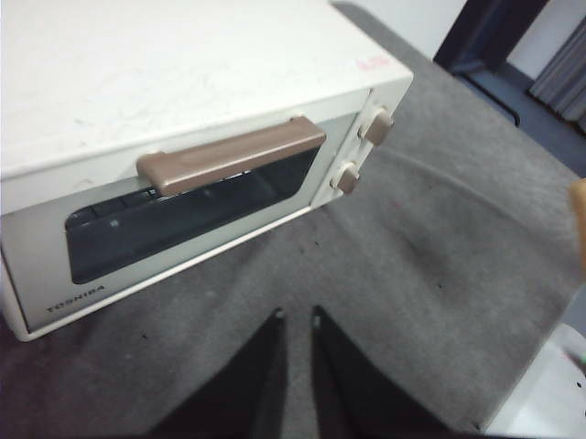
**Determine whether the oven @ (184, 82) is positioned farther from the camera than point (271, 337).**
yep

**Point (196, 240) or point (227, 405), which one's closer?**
point (227, 405)

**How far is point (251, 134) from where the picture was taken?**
roughly 0.282m

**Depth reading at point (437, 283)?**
roughly 0.525m

